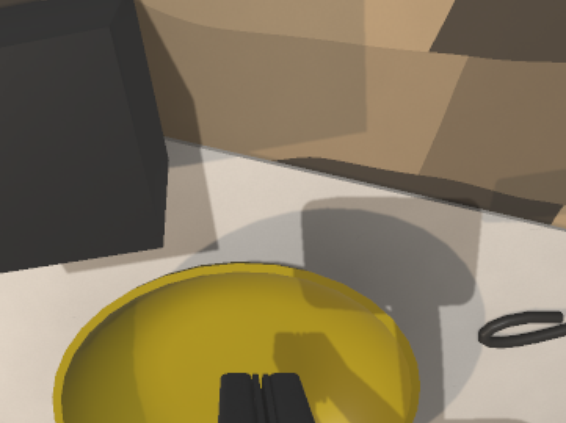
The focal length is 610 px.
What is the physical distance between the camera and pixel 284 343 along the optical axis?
8.96 inches

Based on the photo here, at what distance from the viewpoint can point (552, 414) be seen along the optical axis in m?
0.27

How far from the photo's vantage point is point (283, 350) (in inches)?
9.02

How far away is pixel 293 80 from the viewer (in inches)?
7.37

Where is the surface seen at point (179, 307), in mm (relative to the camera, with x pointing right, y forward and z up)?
(-37, 212, -34)

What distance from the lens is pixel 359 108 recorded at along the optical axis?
0.19 m

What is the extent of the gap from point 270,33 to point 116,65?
0.07 meters

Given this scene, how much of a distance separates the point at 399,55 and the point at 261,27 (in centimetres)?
4.1

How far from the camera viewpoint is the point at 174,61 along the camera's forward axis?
0.18m

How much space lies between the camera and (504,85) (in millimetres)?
198

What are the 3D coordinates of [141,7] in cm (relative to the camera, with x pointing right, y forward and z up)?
(-3.9, 17.1, 5.7)

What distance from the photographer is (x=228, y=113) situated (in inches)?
7.44
